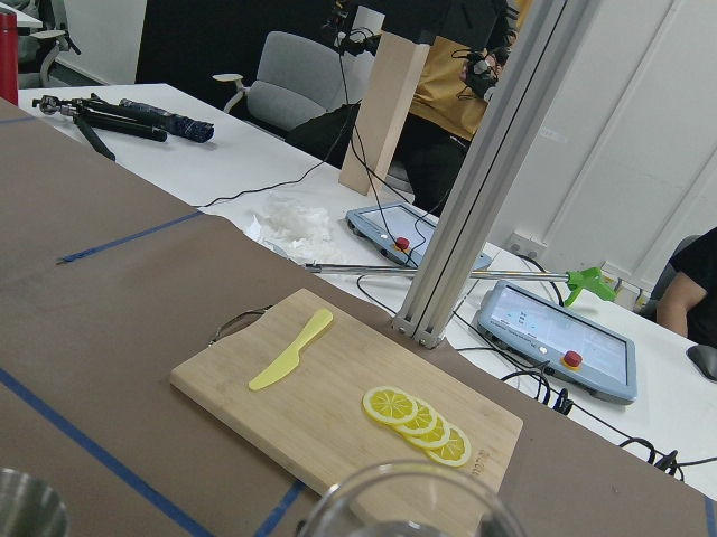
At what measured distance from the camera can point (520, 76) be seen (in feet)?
1.76

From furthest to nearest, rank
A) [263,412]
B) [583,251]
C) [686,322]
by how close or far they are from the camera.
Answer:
[583,251] → [686,322] → [263,412]

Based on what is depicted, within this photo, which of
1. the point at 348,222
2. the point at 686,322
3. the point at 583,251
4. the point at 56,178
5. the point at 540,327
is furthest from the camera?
the point at 583,251

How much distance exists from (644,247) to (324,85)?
1.65 metres

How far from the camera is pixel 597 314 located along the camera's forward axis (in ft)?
3.89

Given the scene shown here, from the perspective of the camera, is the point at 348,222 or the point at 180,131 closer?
the point at 348,222

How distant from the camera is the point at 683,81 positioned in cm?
204.8

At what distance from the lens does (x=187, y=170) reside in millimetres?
1187

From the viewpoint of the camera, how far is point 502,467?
544 millimetres

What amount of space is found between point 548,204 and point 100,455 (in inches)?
91.95

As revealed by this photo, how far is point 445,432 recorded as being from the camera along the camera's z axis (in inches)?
21.58

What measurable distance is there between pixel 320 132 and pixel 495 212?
3.540ft

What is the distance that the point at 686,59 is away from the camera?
2022 millimetres

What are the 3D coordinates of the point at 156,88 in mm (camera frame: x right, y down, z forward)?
(-626, -548, 1592)

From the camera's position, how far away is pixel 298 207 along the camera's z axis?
1.09 metres

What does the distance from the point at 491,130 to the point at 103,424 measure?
486 mm

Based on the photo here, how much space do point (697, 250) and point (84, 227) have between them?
5.096ft

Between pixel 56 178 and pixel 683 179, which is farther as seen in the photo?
pixel 683 179

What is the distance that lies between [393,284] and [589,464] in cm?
50.8

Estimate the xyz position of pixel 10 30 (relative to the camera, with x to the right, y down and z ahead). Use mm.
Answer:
(-702, -475, 1034)

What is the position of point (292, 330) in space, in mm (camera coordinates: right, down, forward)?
(-81, 78, 628)

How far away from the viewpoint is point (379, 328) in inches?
27.61

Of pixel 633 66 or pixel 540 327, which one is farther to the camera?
pixel 633 66
